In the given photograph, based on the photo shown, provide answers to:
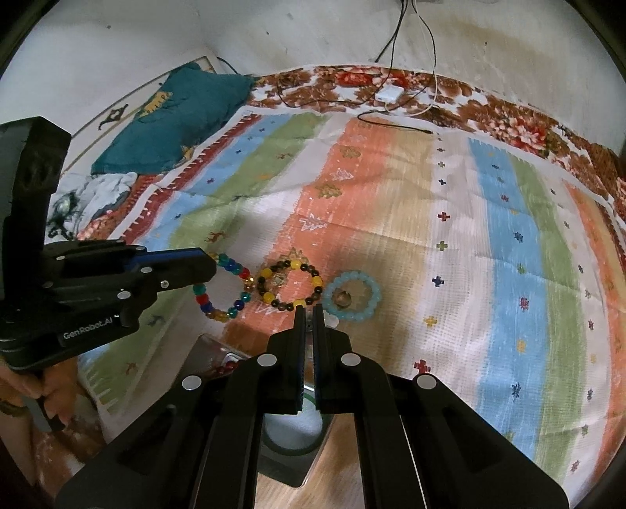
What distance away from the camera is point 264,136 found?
1.830ft

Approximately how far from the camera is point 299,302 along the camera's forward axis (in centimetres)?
27.6

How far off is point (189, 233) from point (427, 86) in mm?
855

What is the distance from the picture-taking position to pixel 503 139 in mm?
468

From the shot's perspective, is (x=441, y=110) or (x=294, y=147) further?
(x=441, y=110)

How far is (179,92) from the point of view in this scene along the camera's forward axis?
642 mm

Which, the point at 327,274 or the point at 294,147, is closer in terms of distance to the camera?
the point at 327,274

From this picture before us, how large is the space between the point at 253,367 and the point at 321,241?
268 mm

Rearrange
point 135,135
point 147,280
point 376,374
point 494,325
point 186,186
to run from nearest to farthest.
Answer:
1. point 376,374
2. point 147,280
3. point 494,325
4. point 186,186
5. point 135,135

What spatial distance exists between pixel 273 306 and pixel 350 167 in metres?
0.30

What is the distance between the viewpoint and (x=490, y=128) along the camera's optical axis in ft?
1.61

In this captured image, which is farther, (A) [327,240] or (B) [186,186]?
(B) [186,186]

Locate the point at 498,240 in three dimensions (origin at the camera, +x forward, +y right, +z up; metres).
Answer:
(0.286, 0.285, 0.025)

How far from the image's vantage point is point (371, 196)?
0.37 meters

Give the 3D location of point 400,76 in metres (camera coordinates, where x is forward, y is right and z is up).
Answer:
(0.655, 0.325, 0.658)

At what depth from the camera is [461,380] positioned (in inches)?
7.74

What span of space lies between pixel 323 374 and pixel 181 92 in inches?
38.98

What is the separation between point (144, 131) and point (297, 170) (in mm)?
548

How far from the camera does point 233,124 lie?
649 millimetres

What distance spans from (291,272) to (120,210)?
496 millimetres

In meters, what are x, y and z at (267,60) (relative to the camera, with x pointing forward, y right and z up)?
(0.806, -0.203, 0.886)

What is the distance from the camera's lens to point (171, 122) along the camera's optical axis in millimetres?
550

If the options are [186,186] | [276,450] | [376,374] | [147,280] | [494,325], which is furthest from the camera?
[186,186]
